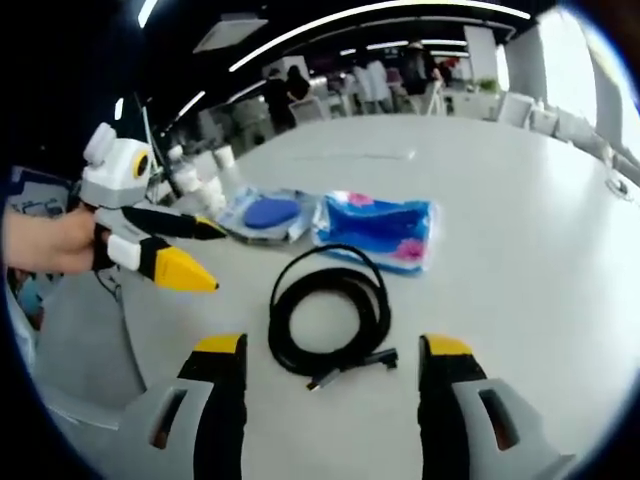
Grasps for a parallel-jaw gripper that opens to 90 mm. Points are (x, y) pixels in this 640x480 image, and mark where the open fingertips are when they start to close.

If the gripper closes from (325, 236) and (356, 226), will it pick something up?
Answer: No

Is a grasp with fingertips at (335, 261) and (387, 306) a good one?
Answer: No

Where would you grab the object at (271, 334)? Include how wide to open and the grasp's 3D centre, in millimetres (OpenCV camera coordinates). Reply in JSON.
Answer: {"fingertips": [[320, 292], [396, 270]], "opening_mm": 73, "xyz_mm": [26, 34, 188]}

